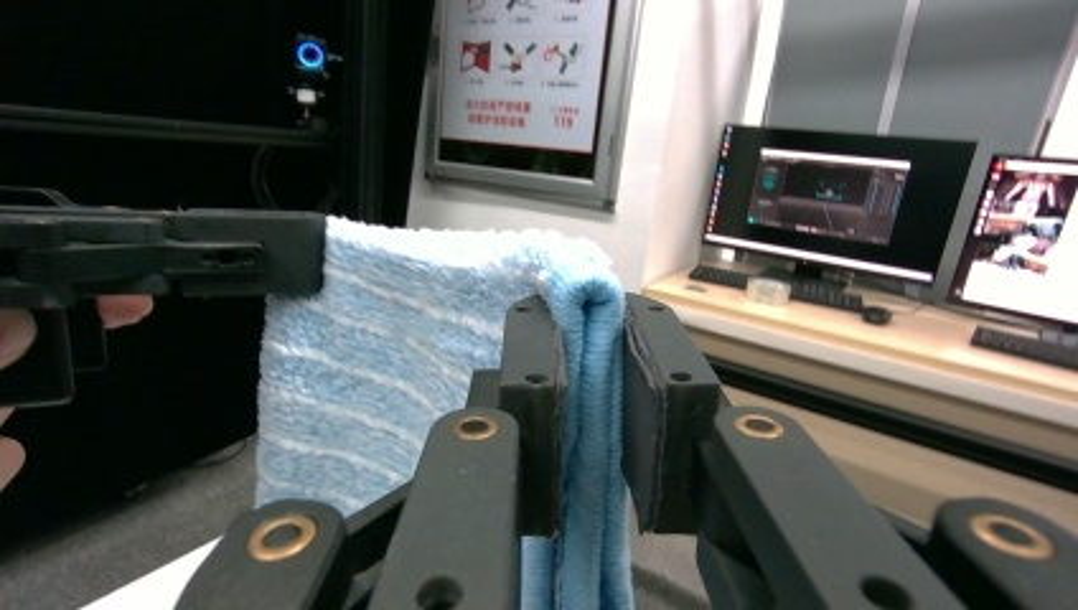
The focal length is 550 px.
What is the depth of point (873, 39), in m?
1.546
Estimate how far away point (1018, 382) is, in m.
1.018
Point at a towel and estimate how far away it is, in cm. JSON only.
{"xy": [375, 346], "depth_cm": 17.3}
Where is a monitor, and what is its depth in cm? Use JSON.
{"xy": [832, 199], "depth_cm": 147.8}
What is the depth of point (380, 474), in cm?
17.7
